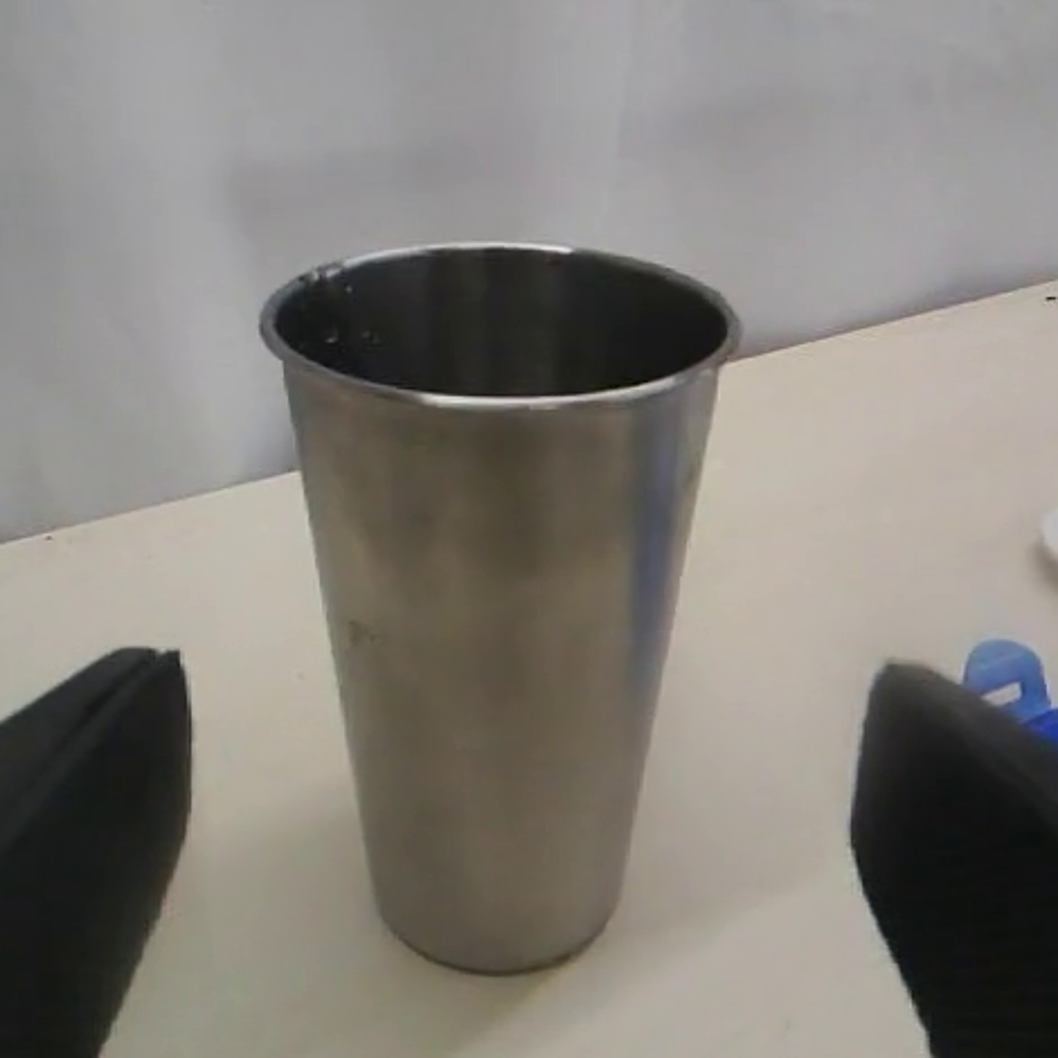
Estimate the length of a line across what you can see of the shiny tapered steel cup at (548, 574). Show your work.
Actual size ≈ 15.4 cm
Endpoints: (482, 244), (615, 906)
Size in the image = √((615 - 482)² + (906 - 244)²) = 675 px
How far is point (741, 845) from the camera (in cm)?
28.3
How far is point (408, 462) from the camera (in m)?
0.18
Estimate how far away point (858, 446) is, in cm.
47.9
